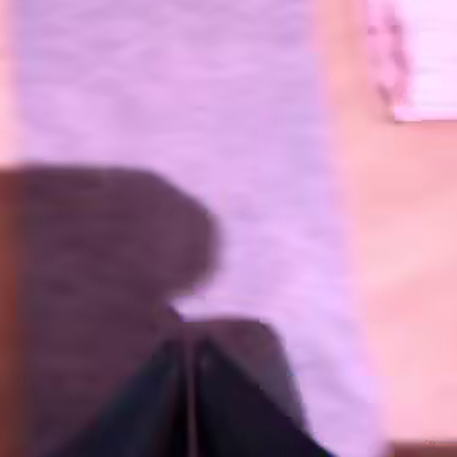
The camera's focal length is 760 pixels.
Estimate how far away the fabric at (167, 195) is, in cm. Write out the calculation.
True size ≈ 7.8 cm
Edges: (32, 207), (334, 181)
Size in the image = √((334 - 32)² + (207 - 181)²) = 303 px
Distance from the camera = focal length · true size / size in the image = 760 · 7.8 / 303 = 19.6 cm
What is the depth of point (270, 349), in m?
0.183
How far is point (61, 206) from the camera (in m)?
0.192
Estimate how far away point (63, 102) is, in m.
0.203
